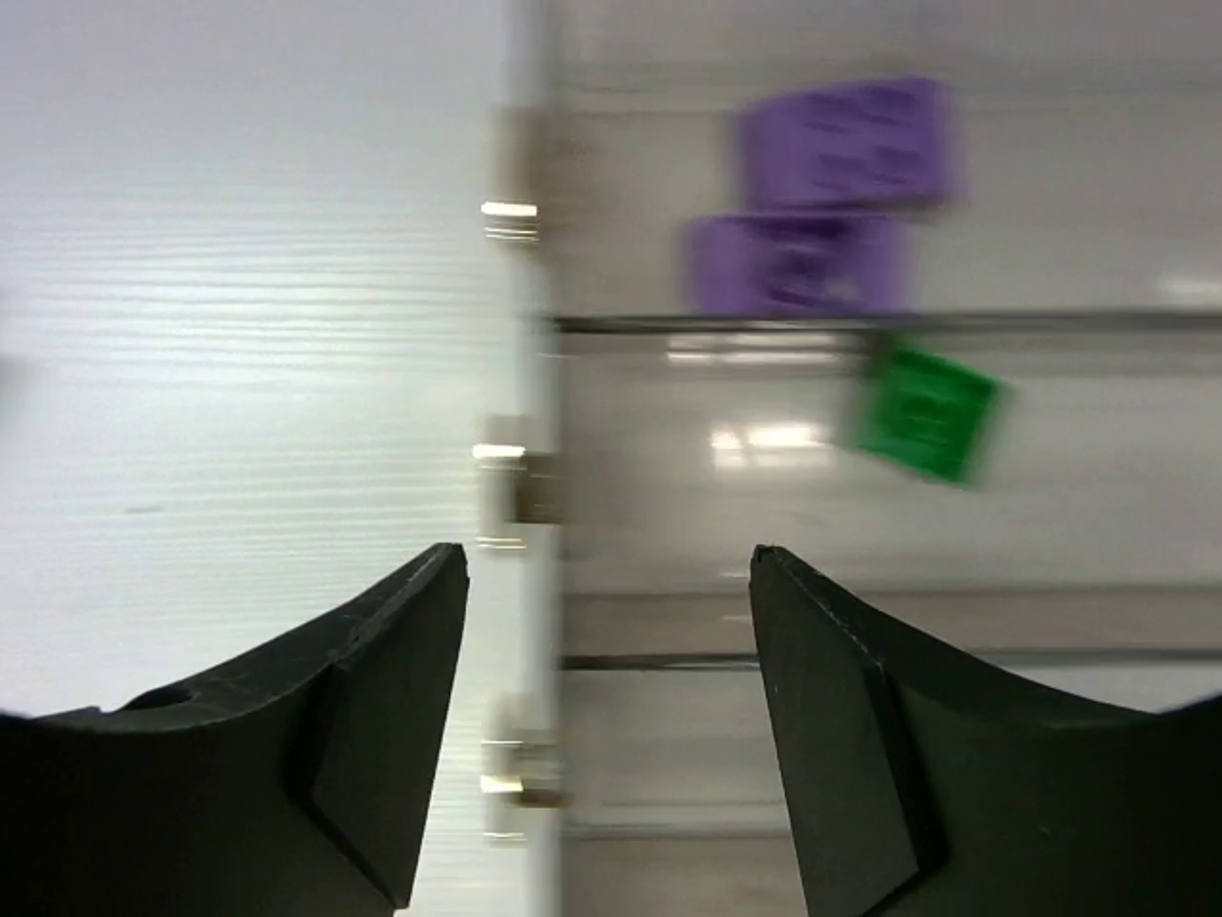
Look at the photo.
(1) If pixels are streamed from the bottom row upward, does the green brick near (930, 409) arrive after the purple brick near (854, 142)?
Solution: no
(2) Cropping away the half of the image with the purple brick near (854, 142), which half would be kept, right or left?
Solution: left
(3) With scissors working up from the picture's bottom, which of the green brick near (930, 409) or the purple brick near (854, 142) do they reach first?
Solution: the green brick
